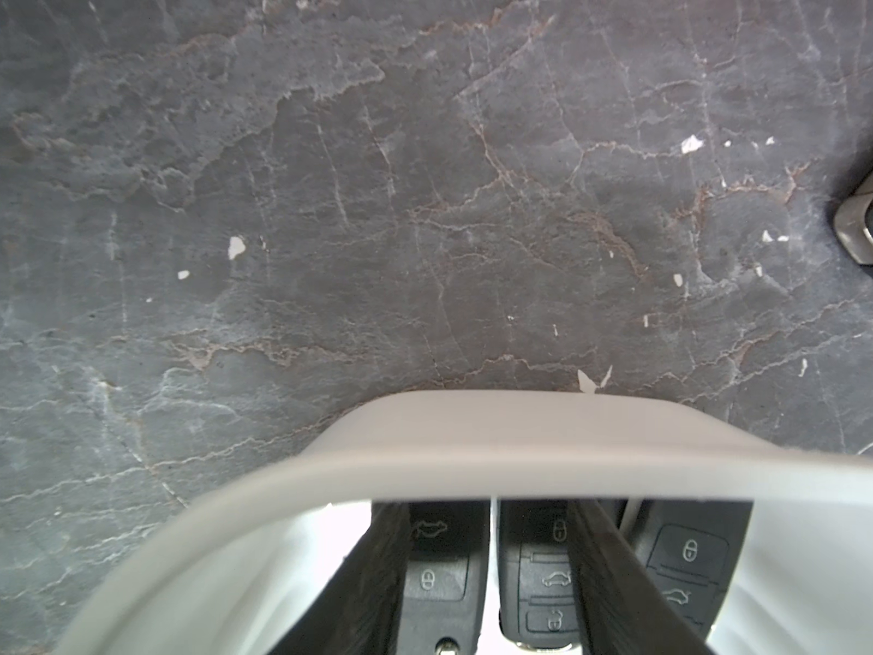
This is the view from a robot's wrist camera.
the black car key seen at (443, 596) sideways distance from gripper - Left 1.1 centimeters.
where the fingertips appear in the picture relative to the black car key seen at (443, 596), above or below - Above.
